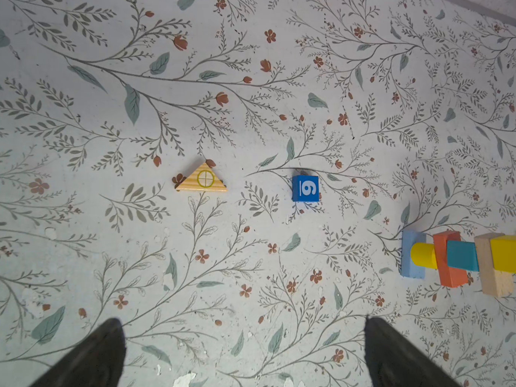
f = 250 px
1. If this image were rotated 180 degrees, which side of the blue cube at (305, 188) would the gripper be on, right or left?
Right
2. To reach the blue cube at (305, 188) starting at the wooden triangle at (200, 179), which would be the wrong way to move in the image, right or left?
Left
